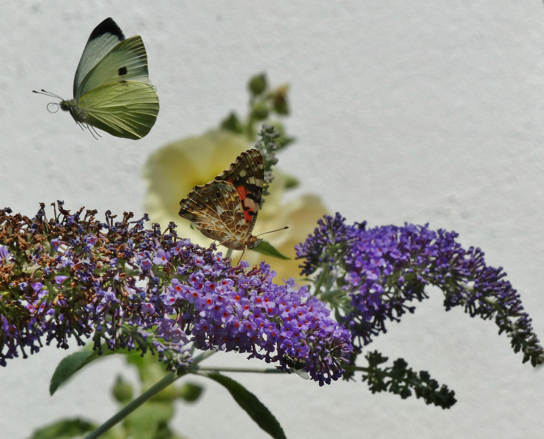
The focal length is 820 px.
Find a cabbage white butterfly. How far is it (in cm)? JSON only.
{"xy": [113, 85], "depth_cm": 26.7}
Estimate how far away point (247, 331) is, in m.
0.210
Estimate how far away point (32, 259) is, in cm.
21.1
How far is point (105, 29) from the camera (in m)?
0.262
